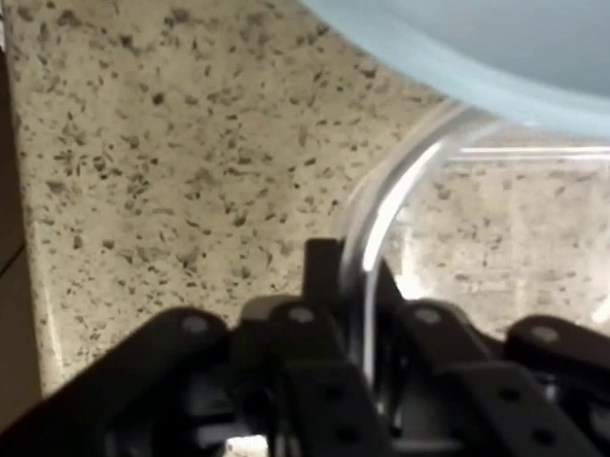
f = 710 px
### Would you say the surface at (517,158) sits under 4 inches away from the camera?
no

### Does the surface at (546,404) sit beyond the 6 inches mark from the camera?
no

### Find the distance between the surface at (0,174) and the camera. (Unit: inches)
33.1

### Could you estimate how far the surface at (473,173) is from the camera? (Unit: inches)
8.7

### Depth reading at the surface at (231,291)? (Unit: inches)
9.7

### Judging from the image, how far is the surface at (274,213) from the surface at (473,173)? (Unit: inches)
2.4

